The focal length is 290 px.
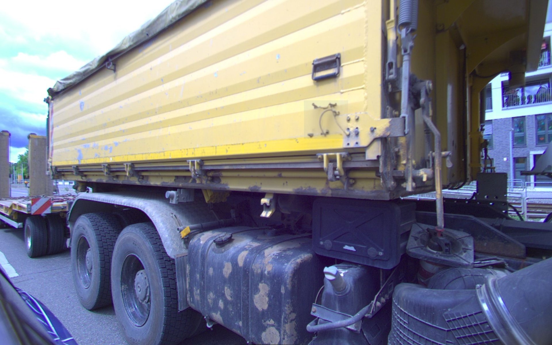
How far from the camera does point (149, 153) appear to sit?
2104 millimetres

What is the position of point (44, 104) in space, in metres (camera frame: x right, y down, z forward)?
(-3.06, -0.88, 3.86)

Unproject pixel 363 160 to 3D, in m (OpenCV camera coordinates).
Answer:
(0.36, -0.04, 1.13)

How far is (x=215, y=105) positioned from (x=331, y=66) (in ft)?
3.13

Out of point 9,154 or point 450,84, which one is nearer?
point 450,84

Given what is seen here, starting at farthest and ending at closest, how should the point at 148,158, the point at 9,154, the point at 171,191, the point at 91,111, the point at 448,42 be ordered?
1. the point at 9,154
2. the point at 91,111
3. the point at 171,191
4. the point at 148,158
5. the point at 448,42

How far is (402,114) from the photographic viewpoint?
129cm

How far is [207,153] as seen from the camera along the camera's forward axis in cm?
194

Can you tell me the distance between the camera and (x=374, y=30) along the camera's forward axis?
3.44ft

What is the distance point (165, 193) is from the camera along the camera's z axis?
2.87 m

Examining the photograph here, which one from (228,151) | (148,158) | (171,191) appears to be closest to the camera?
(228,151)

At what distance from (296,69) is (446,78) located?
2.01 feet

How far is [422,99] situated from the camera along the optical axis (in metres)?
1.01

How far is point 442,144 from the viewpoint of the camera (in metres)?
1.16

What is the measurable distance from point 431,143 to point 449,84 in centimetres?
23

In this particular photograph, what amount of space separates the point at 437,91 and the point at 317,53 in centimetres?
54

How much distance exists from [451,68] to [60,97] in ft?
14.0

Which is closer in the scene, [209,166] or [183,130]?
[209,166]

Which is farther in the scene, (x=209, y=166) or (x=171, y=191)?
(x=171, y=191)

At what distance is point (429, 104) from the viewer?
120 cm

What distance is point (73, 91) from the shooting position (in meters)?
3.33

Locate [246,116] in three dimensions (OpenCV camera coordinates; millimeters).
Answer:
(-164, -343, 1852)

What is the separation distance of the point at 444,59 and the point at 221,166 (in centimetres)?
114
